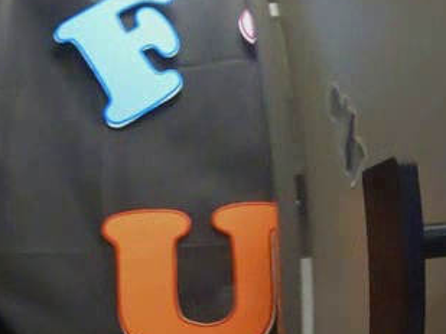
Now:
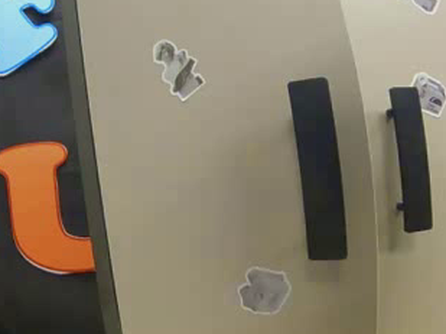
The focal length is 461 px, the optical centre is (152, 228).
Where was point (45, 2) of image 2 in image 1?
[169, 44]
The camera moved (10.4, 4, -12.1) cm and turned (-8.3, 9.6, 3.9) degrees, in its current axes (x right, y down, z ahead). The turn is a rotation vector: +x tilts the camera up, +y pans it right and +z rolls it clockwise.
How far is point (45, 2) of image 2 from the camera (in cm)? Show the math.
In image 1: (169, 44)
Lens distortion: too large to triangulate
Depth by eye ≈ 91.4 cm
